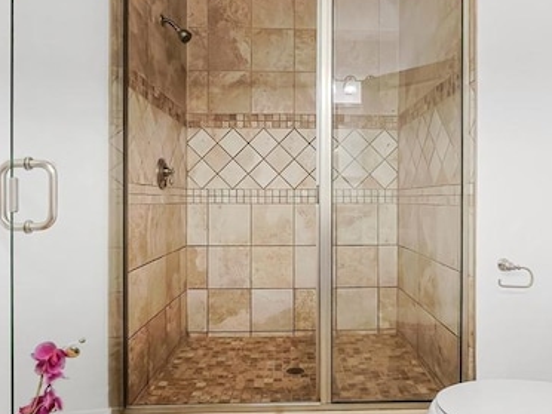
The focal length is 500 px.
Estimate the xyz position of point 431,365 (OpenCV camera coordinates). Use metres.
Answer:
(0.64, 0.65, 2.02)

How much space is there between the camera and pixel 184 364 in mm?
2443

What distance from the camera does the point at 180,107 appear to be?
8.84 ft

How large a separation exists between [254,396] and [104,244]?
0.86m

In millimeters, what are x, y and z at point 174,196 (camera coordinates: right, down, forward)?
(-523, -54, 2620)

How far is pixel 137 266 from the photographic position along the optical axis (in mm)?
2076

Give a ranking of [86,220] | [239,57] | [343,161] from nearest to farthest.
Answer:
[86,220] < [343,161] < [239,57]

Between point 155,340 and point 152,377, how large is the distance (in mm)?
173

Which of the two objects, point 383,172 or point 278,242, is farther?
point 278,242

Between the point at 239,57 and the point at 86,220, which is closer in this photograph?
the point at 86,220

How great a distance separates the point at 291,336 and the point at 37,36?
1.75 meters

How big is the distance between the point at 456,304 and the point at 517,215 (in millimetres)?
421

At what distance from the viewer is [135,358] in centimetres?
205

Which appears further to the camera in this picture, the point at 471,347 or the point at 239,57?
the point at 239,57

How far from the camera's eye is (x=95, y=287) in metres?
1.74

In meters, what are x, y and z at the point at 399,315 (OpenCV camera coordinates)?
(0.52, 0.45, 2.05)

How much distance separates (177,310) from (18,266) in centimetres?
151

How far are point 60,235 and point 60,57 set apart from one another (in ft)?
1.69

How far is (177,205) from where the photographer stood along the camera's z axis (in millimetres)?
2675

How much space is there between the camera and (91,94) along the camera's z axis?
1.71m

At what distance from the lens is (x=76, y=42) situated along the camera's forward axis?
159 centimetres

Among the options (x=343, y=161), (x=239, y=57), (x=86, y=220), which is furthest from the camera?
(x=239, y=57)

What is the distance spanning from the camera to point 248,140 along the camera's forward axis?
2726 millimetres
